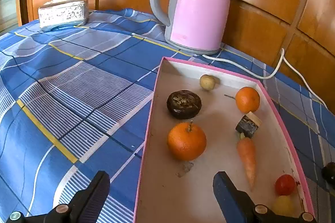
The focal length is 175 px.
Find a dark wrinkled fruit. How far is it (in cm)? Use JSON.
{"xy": [184, 104], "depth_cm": 21.3}
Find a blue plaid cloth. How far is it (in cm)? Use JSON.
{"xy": [71, 87], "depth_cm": 24.5}
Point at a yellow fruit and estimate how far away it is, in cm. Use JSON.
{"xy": [283, 205], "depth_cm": 13.4}
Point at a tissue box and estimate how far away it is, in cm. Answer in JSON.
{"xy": [63, 13], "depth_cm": 42.1}
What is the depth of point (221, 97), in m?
0.27
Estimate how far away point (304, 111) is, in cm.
32.8
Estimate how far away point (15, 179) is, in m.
0.17
